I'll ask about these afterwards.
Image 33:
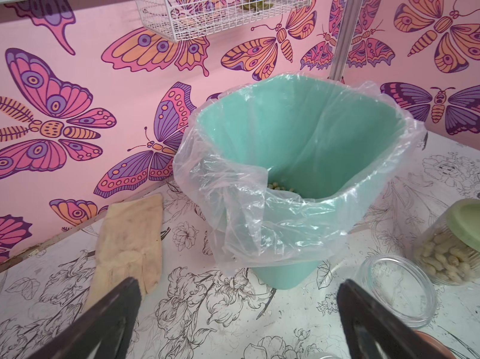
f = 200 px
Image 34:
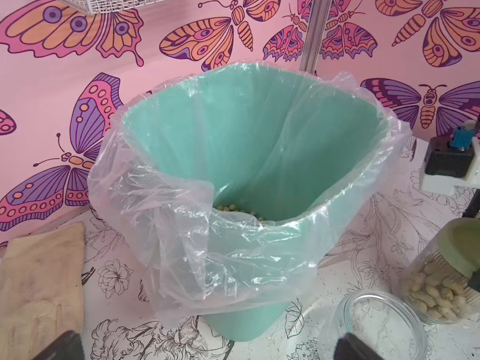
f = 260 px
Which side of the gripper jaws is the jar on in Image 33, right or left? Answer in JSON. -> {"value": "right"}
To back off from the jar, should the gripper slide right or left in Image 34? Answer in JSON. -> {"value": "left"}
